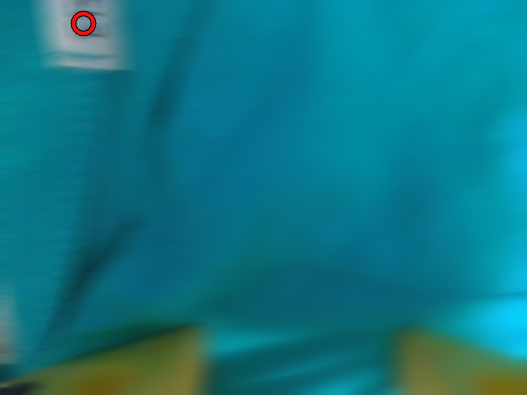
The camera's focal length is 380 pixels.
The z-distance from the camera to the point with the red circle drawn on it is 65 mm.
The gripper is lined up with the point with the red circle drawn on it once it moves 38 mm to the left and 72 mm up.
